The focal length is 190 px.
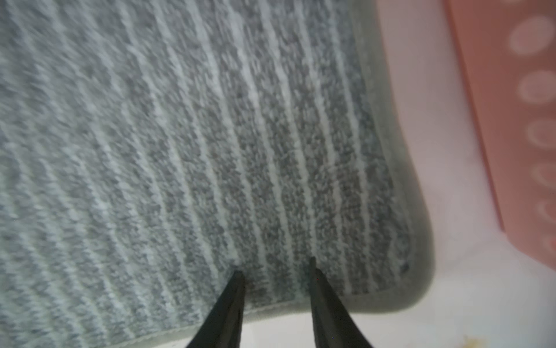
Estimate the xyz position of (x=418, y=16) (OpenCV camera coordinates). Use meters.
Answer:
(0.061, -0.062, 0.083)

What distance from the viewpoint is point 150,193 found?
0.286 ft

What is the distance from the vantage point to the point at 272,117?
0.085 m

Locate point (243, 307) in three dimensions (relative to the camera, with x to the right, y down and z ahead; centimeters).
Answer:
(-1.5, 6.0, 9.2)

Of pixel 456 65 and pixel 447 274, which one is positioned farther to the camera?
pixel 447 274

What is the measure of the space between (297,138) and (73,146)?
9.6cm

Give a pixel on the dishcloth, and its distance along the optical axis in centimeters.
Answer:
(210,135), 8.5 centimeters

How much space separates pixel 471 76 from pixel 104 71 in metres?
0.158

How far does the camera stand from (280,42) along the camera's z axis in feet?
0.263

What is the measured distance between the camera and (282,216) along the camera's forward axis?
0.093 meters

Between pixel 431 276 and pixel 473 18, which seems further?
pixel 431 276

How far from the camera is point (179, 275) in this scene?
96 mm

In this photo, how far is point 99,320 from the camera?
97 mm

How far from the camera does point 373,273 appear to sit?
9.9 centimetres

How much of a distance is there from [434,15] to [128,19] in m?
0.126

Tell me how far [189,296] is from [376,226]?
9.9 centimetres

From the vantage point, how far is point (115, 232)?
0.292 ft

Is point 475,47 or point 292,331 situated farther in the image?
point 292,331
